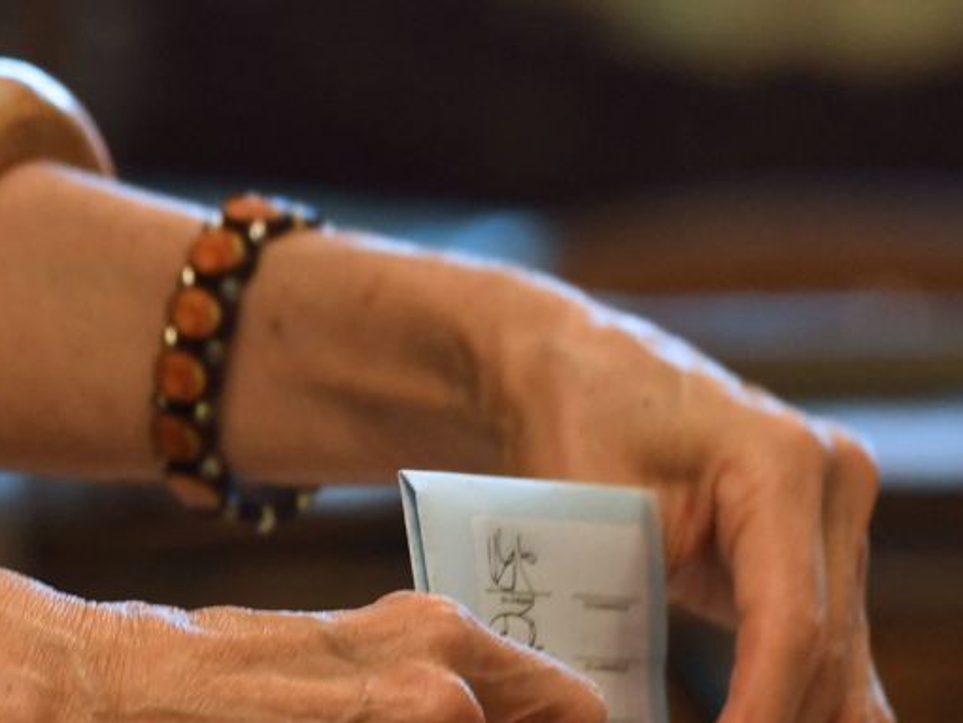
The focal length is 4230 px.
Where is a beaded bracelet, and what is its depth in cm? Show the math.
Position in the image: (208, 359)
Edge pixels: (204, 510), (231, 197)
Apparent size = sqrt((231 - 204)^2 + (510 - 197)^2) = 314 px
Real size: about 6.8 cm
Distance = focal length * real size / apparent size = 4230 * 6.8 / 314 = 91.6 cm
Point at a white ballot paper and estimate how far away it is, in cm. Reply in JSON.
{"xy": [593, 629], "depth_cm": 79.1}
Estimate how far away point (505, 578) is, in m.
0.77
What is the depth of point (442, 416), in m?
0.91
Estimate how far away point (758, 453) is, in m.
0.85
